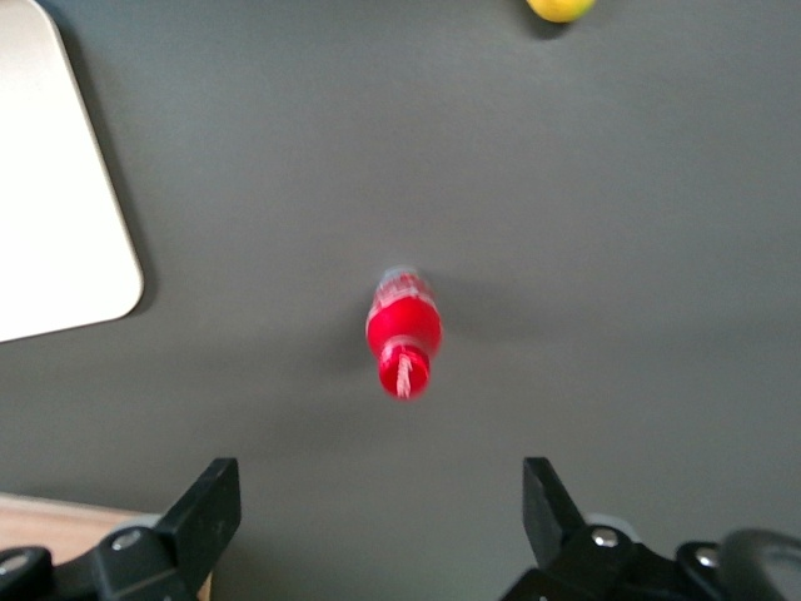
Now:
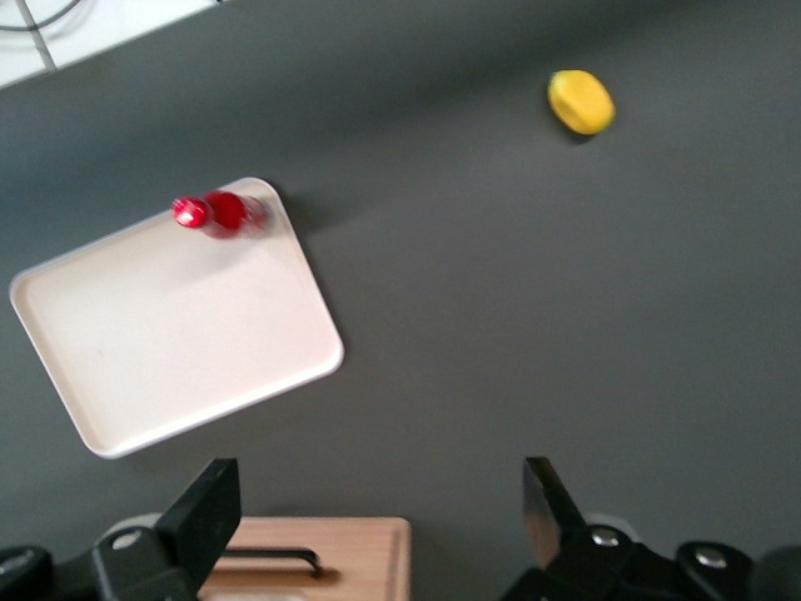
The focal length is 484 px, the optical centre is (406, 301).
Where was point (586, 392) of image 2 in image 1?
[493, 418]
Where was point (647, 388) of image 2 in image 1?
[581, 428]
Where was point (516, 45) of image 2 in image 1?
out of view
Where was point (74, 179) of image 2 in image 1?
out of view
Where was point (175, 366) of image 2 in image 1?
out of view
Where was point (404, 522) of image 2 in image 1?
hidden
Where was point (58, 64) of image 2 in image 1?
out of view
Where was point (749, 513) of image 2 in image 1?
out of view
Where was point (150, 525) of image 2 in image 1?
on the gripper
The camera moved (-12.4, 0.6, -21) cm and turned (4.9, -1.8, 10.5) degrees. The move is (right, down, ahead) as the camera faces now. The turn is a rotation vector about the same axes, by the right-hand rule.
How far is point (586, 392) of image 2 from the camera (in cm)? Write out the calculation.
In image 1: (493, 418)
Lens distortion: small
Corrected for the turn = (493, 418) rotated by (-4.9, 1.8, -10.5) degrees = (535, 444)
Parallax in y = 444 - 392 = 52 px
Pixels from centre = 444 - 301 = 143 px
Depth = (focal length · move down - pixels from centre · move ahead) / parallax = (484 · 0.6 - 143 · (-21)) / 52 = (290.4 - (-3003)) / 52 = 3293.4 / 52 = 63.3 cm
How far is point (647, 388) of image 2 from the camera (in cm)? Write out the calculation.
In image 1: (581, 428)
Lens distortion: small
Corrected for the turn = (581, 428) rotated by (-4.9, 1.8, -10.5) degrees = (628, 438)
Parallax in y = 438 - 388 = 50 px
Pixels from centre = 438 - 301 = 137 px
Depth = (focal length · move down - pixels from centre · move ahead) / parallax = (484 · 0.6 - 137 · (-21)) / 50 = (290.4 - (-2877)) / 50 = 3167.4 / 50 = 63.3 cm
